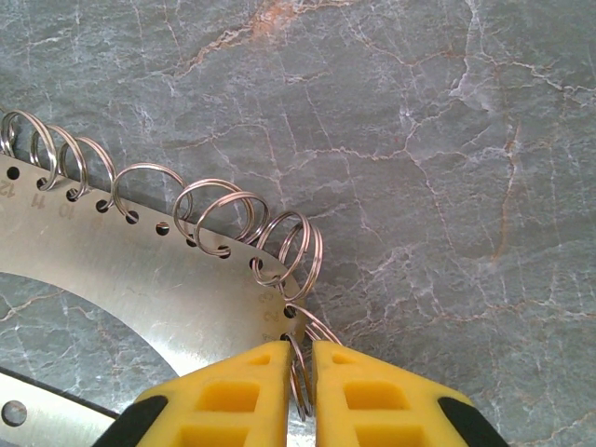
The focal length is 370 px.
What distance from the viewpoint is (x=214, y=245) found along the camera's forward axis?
0.365 feet

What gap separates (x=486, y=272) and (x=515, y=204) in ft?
0.074

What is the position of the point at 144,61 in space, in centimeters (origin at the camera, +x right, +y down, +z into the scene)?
(-5.0, -5.1, 11.5)

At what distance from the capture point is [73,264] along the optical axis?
4.31 inches

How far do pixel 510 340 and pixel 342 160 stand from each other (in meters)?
0.075

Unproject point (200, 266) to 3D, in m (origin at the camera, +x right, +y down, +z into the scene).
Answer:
(-0.031, 0.014, 0.111)

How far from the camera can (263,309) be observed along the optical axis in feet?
0.356

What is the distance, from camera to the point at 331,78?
4.47 inches

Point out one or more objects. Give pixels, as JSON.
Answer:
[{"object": "keyring", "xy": [134, 168]}]

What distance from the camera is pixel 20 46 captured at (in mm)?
116

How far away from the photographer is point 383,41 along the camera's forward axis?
0.113m

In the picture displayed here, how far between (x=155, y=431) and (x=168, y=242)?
65 mm

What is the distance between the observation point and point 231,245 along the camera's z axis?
111 mm

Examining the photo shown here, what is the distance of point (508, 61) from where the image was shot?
0.368 feet

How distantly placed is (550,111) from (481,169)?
0.092 feet
